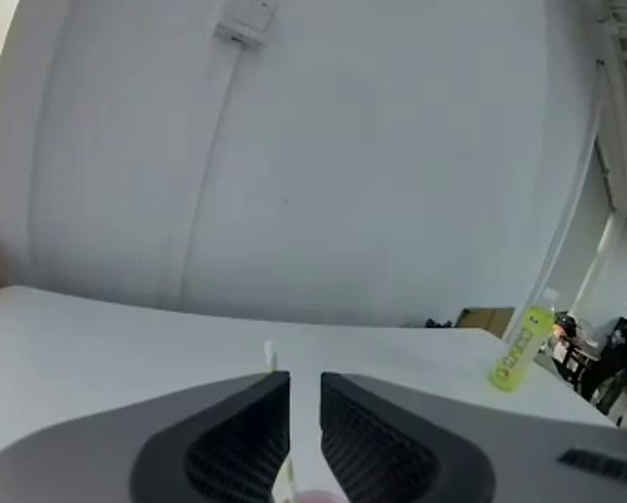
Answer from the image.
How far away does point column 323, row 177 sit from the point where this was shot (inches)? Its depth is about 21.0 in.
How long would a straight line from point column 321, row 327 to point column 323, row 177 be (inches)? About 11.4 in apart.
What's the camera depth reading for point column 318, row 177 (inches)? About 20.8 in from the camera.
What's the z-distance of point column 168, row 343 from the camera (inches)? Somewhere near 13.2 in.
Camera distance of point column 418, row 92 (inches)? About 21.8 in from the camera.
